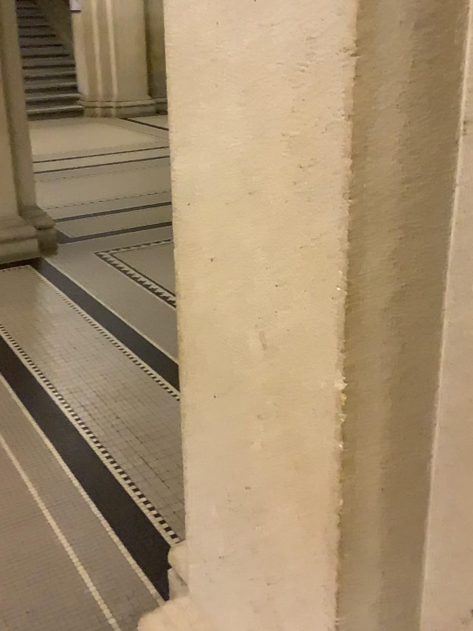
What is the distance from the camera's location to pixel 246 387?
1.34 meters

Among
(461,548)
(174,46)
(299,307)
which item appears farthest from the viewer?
(174,46)

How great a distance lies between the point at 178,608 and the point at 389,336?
1.02 metres

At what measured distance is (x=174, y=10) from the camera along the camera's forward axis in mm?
1311

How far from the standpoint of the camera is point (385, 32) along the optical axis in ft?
3.10

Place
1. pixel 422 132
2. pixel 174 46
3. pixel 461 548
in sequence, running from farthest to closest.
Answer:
pixel 174 46, pixel 461 548, pixel 422 132

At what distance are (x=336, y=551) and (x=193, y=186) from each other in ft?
2.17

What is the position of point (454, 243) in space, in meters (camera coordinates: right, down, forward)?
(0.32, -0.11, 1.12)

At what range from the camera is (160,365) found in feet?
11.8

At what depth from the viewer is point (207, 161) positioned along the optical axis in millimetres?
1301

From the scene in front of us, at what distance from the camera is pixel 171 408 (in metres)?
3.21

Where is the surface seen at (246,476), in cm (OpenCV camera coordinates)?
(2, 29, 141)

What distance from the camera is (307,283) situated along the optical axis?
3.67 ft

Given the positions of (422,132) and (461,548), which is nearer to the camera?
(422,132)

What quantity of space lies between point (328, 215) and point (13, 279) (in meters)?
3.89

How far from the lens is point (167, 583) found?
222cm

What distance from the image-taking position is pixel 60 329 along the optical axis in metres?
3.94

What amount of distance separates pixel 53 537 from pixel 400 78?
192 cm

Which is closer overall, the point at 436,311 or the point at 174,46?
the point at 436,311

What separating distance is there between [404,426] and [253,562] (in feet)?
1.47

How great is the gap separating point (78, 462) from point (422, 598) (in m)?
1.71

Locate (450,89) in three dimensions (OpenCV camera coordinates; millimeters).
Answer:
(294, -310, 1038)
